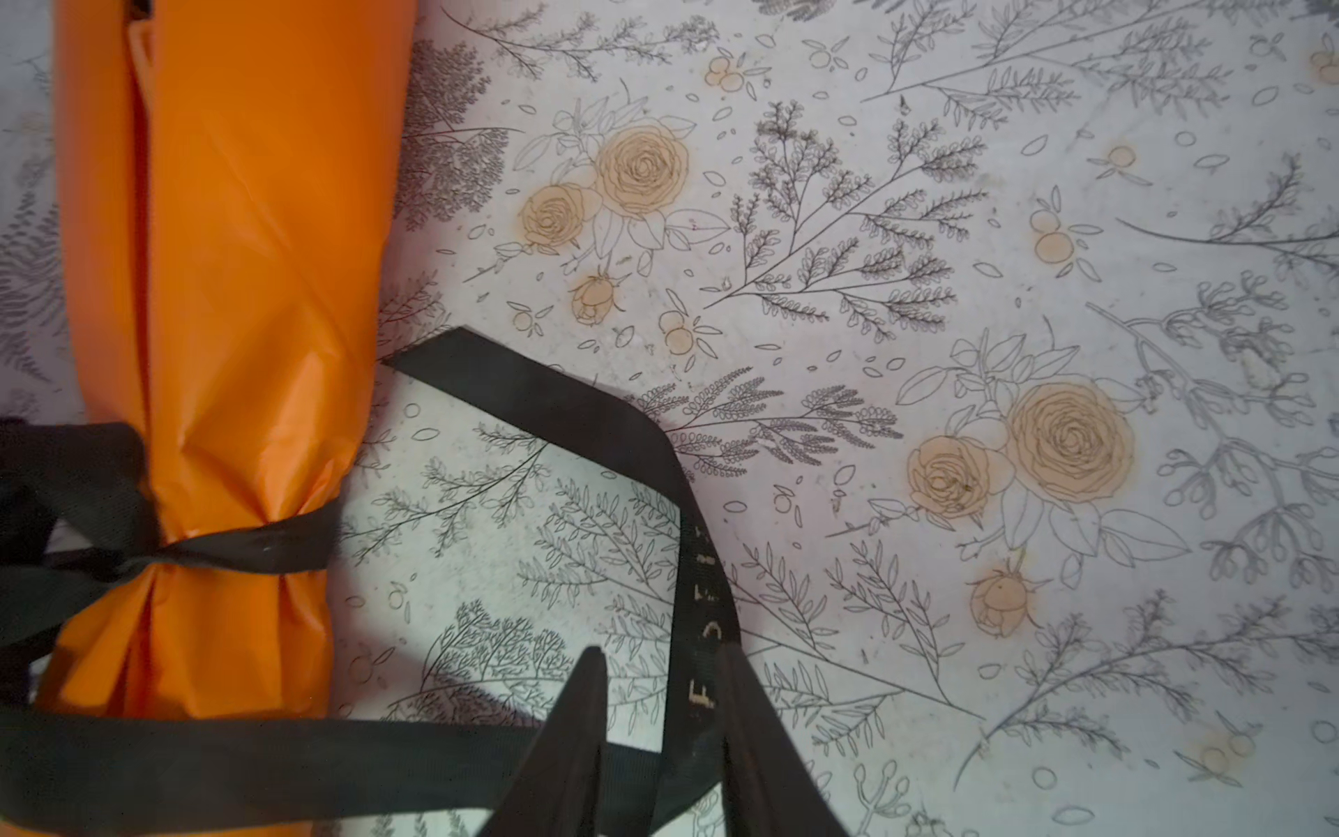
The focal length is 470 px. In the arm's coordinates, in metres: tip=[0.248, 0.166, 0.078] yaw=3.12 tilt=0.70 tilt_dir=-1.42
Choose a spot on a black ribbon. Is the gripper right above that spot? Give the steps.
Black ribbon: pixel (169, 786)
Spot straight below the gripper: (683, 611)
Offset right in the picture ~ -0.134 m
Offset up in the picture ~ -0.037 m
Picture right, in the arm's axes = (cos(yaw), sin(yaw)) = (cos(3.12), sin(3.12)) = (-1.000, 0.022)
Picture up, in the arm's axes = (-sin(yaw), cos(yaw)) = (-0.022, -1.000)
Move = offset right * picture right + offset up * picture up = -0.134 * (-1.000, 0.022) + (-0.037) * (-0.022, -1.000) = (0.135, 0.034) m
Target = tip + move = (0.248, 0.166) + (0.135, 0.034) = (0.383, 0.200) m
Length of the move = sqrt(0.135**2 + 0.034**2) = 0.139 m
Lined up (within 0.02 m)? 0.139 >= 0.02, so no
